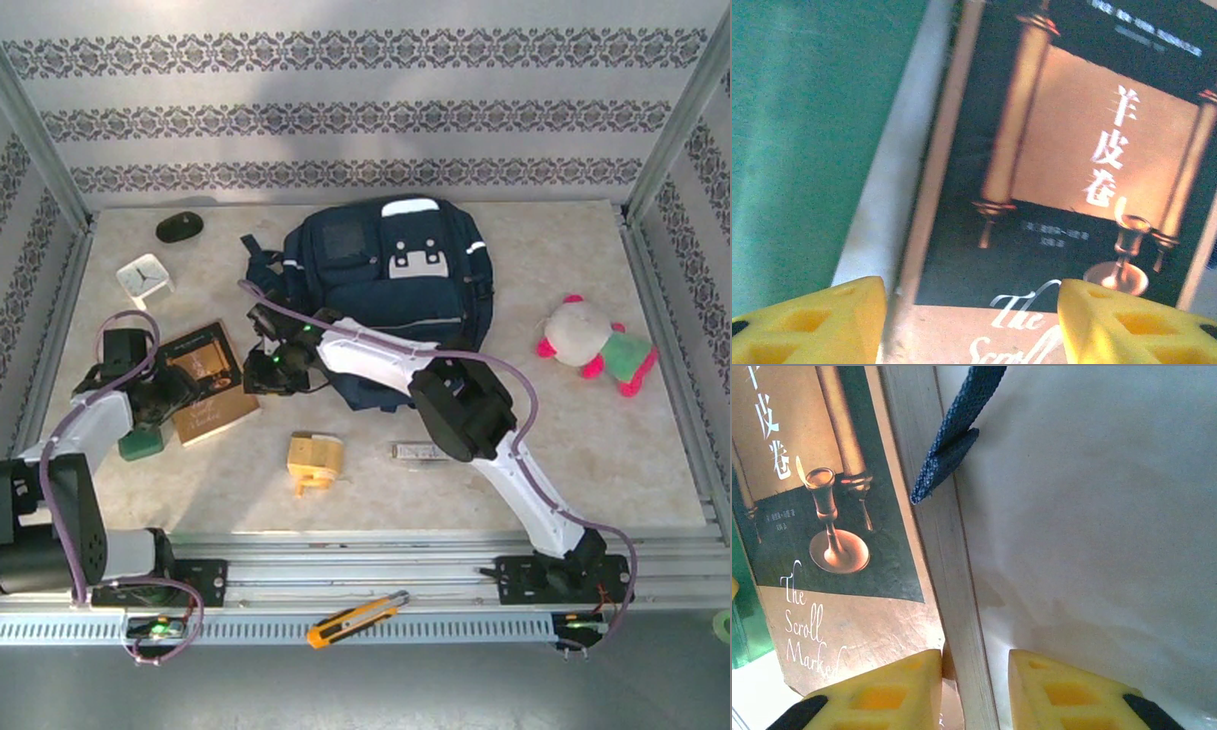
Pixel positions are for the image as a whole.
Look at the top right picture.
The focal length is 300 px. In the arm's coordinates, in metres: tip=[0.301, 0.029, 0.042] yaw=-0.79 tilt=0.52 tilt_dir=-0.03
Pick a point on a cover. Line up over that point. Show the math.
Cover: pixel (1072, 151)
Where the gripper would land: (955, 274)
Offset right in the image ~ 0.047 m
Offset up in the image ~ 0.045 m
Image right, in the arm's axes = (cos(yaw), sin(yaw)) = (cos(-0.79), sin(-0.79)) = (0.704, -0.710)
Image up, in the arm's axes = (-sin(yaw), cos(yaw)) = (0.710, 0.704)
Move = offset right * image right + offset up * image up = 0.047 * (0.704, -0.710) + 0.045 * (0.710, 0.704) = (0.065, -0.002) m
Target = tip + move = (0.301, 0.029) + (0.065, -0.002) = (0.366, 0.027) m
Distance to move = sqrt(0.065**2 + (-0.002)**2) = 0.065 m
Lined up before the move (within 0.02 m)? 0.065 >= 0.02, so no
